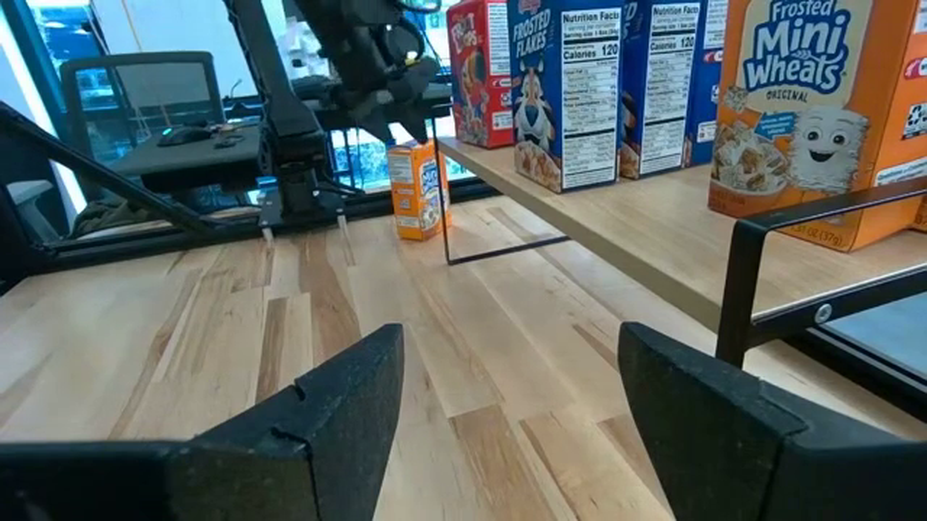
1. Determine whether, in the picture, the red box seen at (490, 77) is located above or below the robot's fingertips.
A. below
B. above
B. above
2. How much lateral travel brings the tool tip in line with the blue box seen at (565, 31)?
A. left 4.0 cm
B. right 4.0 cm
B. right 4.0 cm
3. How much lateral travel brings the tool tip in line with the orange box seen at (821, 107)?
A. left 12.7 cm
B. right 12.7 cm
B. right 12.7 cm
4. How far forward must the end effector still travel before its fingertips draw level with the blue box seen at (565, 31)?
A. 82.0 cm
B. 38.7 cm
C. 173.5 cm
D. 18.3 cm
D. 18.3 cm
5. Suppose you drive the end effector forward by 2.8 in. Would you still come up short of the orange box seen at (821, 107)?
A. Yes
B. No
A. Yes
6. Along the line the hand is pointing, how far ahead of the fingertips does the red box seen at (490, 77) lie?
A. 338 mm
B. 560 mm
A. 338 mm
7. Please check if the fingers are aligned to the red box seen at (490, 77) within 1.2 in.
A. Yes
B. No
B. No
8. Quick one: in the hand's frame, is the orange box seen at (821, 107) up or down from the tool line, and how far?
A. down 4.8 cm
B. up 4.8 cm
B. up 4.8 cm
